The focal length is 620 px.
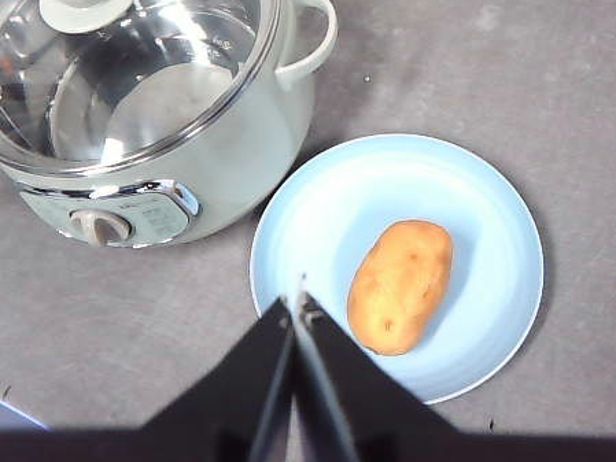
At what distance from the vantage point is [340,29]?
553 mm

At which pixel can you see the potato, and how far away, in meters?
(399, 285), 0.393 meters

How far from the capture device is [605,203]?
1.469 ft

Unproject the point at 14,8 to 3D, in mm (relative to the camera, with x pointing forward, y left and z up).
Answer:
(452, 220, 167)

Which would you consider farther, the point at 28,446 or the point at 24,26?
the point at 24,26

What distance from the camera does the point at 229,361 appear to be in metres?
0.098

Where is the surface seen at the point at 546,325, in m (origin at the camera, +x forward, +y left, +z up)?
(0.424, -0.160, -0.063)

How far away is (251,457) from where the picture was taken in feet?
0.257

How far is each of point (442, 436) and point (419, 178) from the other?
42.3cm

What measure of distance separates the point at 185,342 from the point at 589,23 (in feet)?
1.352

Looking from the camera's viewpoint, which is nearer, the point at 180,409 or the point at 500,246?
the point at 180,409

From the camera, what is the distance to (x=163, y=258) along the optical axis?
1.619 feet

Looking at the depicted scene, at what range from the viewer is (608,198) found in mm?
449

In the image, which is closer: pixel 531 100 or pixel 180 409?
pixel 180 409

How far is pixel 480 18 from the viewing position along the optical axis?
1.737 feet

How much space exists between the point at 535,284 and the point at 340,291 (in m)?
0.132

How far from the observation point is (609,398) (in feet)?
1.311

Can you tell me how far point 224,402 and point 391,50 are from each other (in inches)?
19.32
